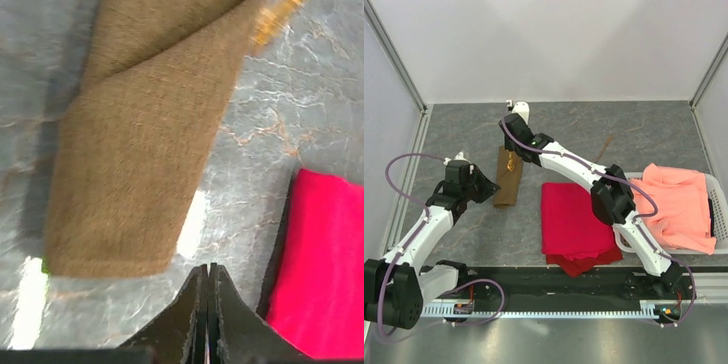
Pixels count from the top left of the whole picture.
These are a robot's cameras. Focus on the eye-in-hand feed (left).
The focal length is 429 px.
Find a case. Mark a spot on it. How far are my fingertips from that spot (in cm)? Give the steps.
Where the fingertips would meet: pixel (208, 276), depth: about 14.9 cm
Case: pixel (144, 134), depth: about 20.5 cm
Ahead = object depth - fingertip depth = 20.5 - 14.9 = 5.6 cm
Right of the fingertips: about -3.1 cm
Down from the fingertips: about -6.1 cm
Total distance = sqrt(ahead^2 + right^2 + down^2) = sqrt(5.6^2 + (-3.1)^2 + (-6.1)^2) = 8.8 cm
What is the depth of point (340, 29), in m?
0.310
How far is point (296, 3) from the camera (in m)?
0.279
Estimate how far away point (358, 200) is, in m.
0.323
